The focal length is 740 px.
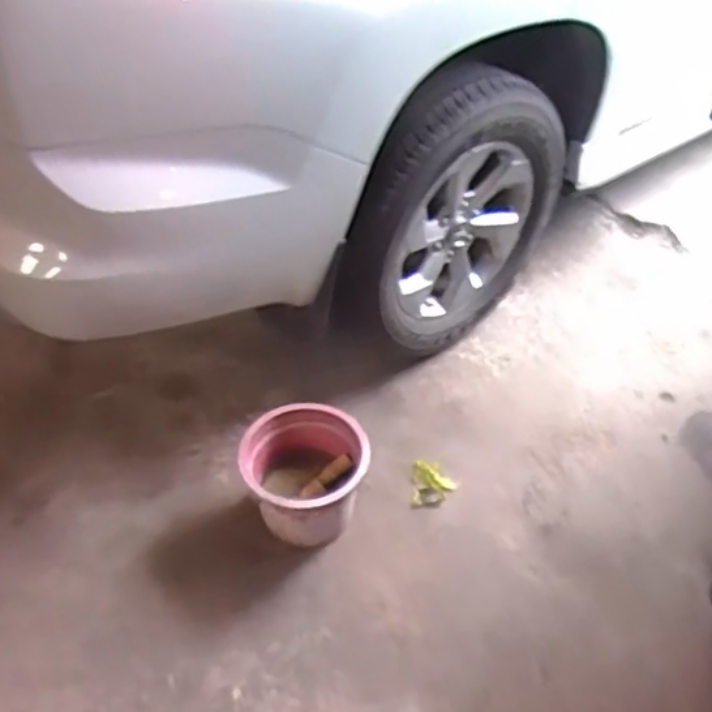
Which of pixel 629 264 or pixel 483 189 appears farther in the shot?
pixel 629 264

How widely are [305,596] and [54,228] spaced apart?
85.3 cm

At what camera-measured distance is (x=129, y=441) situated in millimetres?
1886

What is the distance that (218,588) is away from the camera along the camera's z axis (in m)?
1.525

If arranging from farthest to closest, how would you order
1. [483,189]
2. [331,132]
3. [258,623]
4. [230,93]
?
[483,189] → [258,623] → [331,132] → [230,93]

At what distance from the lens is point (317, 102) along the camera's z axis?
4.005 feet

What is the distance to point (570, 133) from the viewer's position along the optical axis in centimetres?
199.2

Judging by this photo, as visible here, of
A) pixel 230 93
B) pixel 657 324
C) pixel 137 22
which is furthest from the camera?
pixel 657 324

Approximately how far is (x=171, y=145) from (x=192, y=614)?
0.918 m

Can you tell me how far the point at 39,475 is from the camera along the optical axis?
1.857 metres

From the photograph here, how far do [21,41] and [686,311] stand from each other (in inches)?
71.00

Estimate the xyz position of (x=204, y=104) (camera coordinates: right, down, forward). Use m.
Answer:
(-0.225, -0.372, 1.105)

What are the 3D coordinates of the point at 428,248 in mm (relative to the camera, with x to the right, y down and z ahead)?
(172, -256, 1772)

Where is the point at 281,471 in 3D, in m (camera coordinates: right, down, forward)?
(-0.160, 0.247, 1.594)

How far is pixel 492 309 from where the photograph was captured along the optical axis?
204.5 cm

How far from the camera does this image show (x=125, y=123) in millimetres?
1063

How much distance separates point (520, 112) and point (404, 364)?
68.3 cm

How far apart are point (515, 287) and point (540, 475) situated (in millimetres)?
617

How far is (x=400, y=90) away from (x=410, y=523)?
0.896 m

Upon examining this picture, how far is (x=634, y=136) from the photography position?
7.260ft

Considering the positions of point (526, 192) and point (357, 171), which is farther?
point (526, 192)

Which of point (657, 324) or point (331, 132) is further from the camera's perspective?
point (657, 324)

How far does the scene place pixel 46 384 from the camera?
196.5cm
